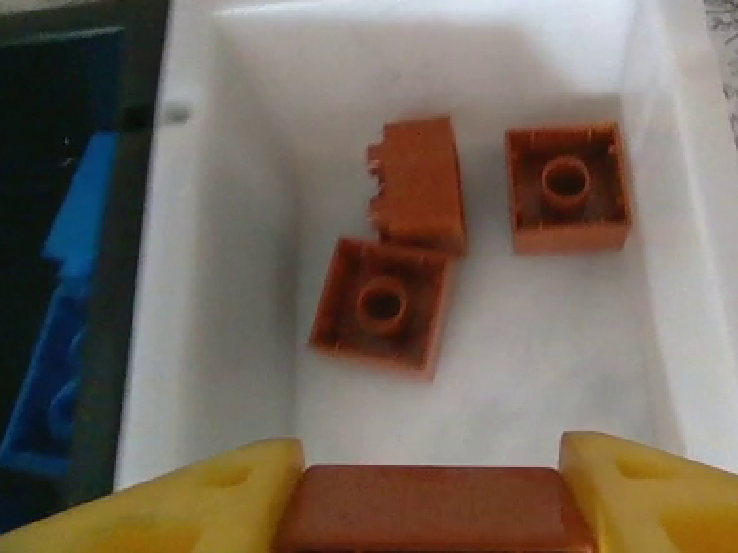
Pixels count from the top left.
gripper tip distance to the orange-brown lego seen at x=433, y=529 (centimeters): 1.7
